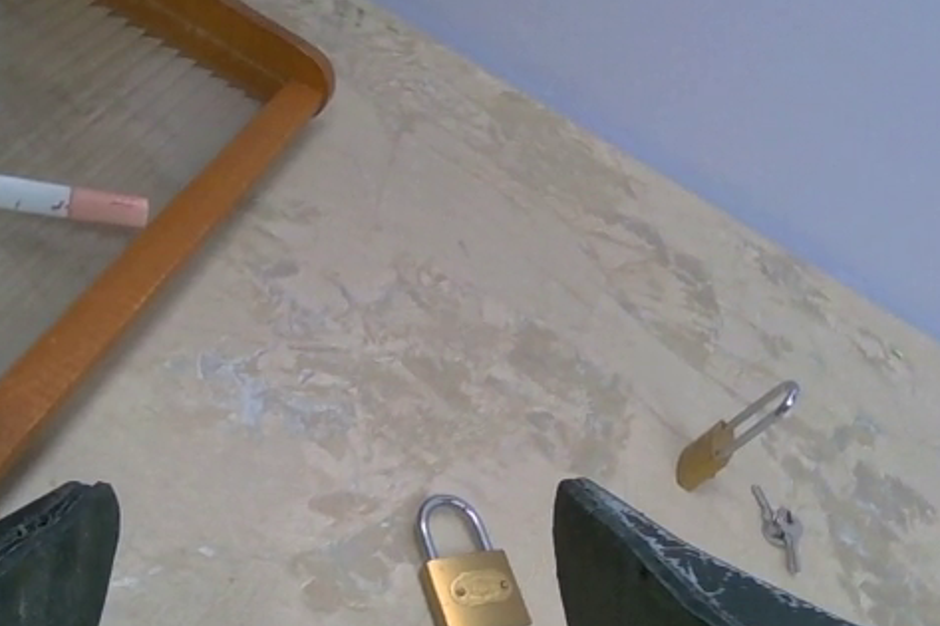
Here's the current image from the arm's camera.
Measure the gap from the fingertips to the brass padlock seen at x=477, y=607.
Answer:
191 millimetres away.
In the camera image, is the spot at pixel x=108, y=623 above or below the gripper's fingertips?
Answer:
The spot at pixel x=108, y=623 appears below the gripper's fingertips in the camera image.
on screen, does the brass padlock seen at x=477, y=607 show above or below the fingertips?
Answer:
The brass padlock seen at x=477, y=607 appears below the fingertips in the image.
